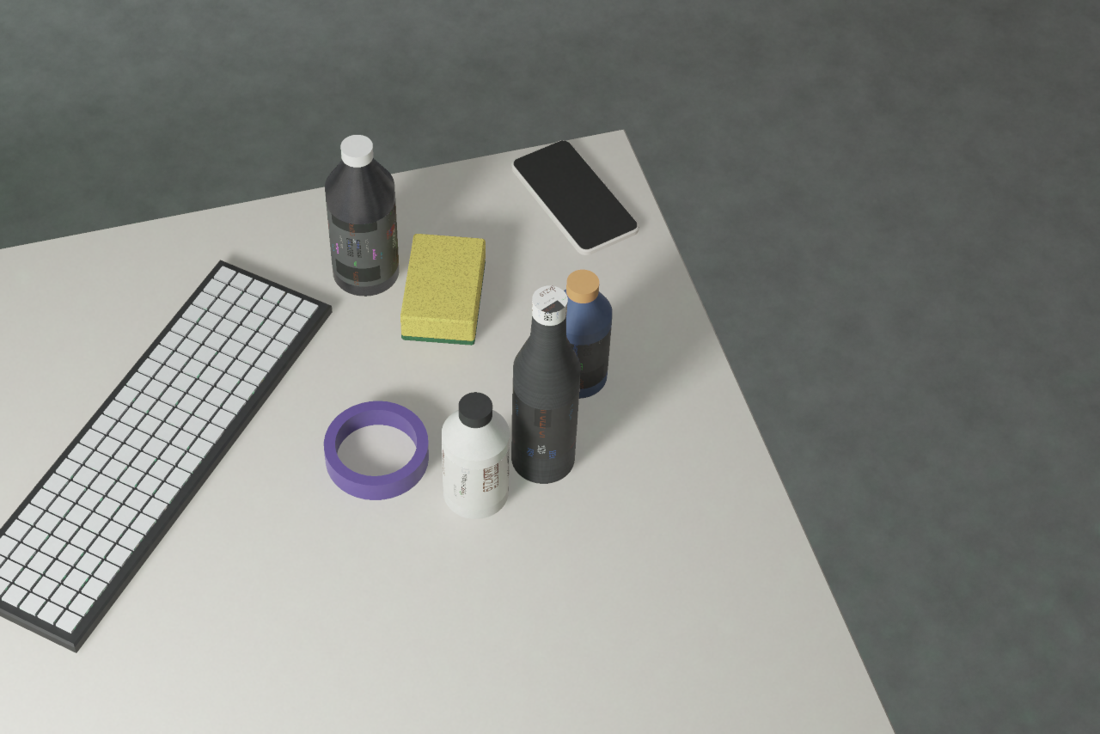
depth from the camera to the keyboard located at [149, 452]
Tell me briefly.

1.74 m, roughly.

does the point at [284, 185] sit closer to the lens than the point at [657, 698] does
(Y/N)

N

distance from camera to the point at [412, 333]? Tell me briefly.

1.85 m, roughly.

